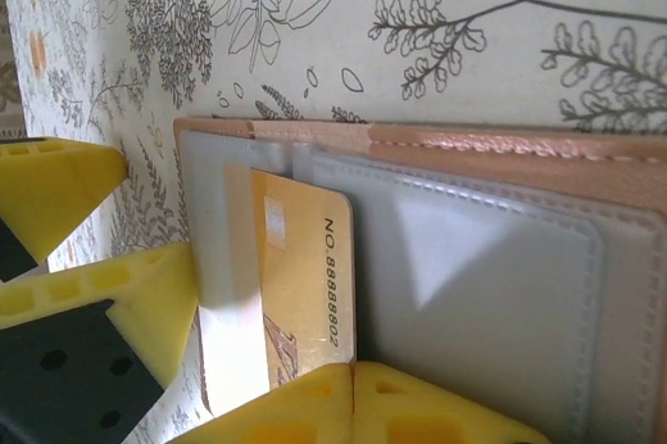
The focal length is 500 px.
Carrying the credit card located at (305, 262) to the card holder located at (509, 276) means a horizontal move to the right in the frame.
Against the card holder located at (509, 276), in depth from the camera, the credit card located at (305, 262) is farther.
